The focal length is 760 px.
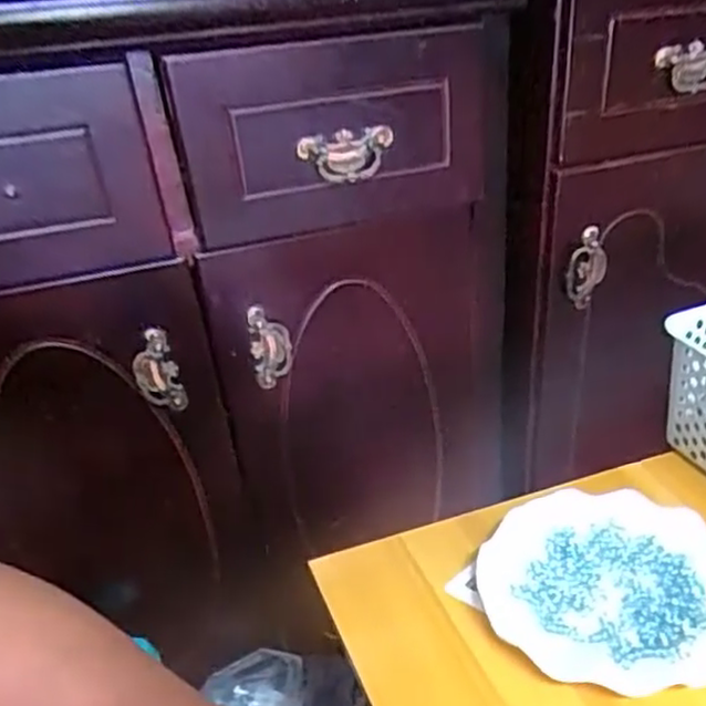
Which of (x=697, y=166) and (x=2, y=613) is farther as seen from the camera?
(x=697, y=166)

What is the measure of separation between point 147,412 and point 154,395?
1.8cm

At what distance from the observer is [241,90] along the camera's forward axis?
0.696 meters

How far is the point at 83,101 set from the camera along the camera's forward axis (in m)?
0.674

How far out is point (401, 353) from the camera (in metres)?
0.904

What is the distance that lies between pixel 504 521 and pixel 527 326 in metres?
0.390

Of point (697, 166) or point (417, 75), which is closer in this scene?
point (417, 75)

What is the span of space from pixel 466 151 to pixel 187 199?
0.265m

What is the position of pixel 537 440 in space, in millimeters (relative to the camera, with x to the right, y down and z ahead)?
(242, 119, 966)

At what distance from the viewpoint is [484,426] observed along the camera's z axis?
985 millimetres

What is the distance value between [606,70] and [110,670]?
0.672m

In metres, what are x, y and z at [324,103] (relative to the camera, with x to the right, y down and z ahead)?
(-0.018, -0.204, 0.718)

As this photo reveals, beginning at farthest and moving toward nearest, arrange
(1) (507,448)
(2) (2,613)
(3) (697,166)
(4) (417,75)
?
(1) (507,448)
(3) (697,166)
(4) (417,75)
(2) (2,613)

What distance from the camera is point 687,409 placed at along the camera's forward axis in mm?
607

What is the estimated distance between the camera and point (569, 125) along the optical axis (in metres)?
0.766

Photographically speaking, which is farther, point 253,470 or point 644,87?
point 253,470

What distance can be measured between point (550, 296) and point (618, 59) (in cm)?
23.8

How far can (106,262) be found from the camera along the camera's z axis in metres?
0.727

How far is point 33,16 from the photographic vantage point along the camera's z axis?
2.048 feet

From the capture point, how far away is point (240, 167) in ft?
2.389

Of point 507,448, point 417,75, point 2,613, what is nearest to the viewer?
point 2,613

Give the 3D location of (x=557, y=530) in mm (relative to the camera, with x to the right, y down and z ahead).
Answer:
(155, 135, 545)

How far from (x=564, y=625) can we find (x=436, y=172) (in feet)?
1.524
